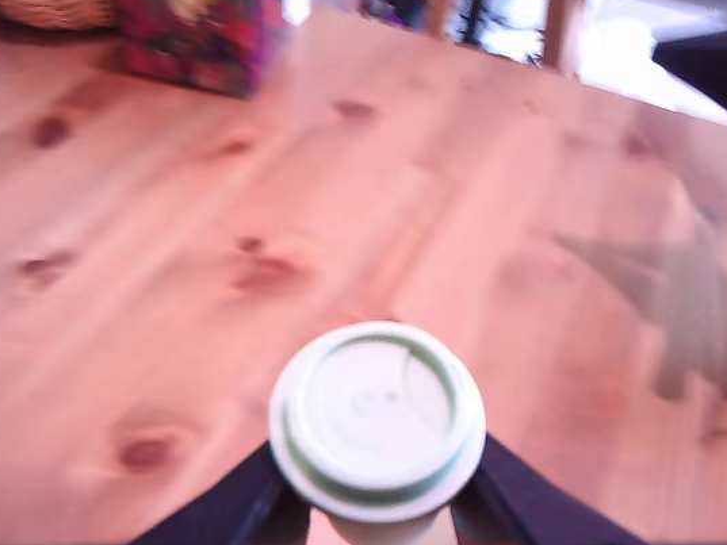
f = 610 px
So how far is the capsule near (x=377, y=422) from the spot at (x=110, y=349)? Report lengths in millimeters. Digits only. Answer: 275
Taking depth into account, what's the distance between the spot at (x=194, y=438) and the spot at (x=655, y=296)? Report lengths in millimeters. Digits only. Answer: 288
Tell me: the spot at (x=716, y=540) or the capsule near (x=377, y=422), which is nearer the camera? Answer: capsule near (x=377, y=422)
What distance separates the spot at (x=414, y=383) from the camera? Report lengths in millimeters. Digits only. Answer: 94
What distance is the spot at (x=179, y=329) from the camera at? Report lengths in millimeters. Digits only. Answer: 340
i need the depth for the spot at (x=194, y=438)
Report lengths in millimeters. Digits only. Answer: 296
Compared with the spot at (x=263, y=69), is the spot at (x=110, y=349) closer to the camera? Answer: Yes.
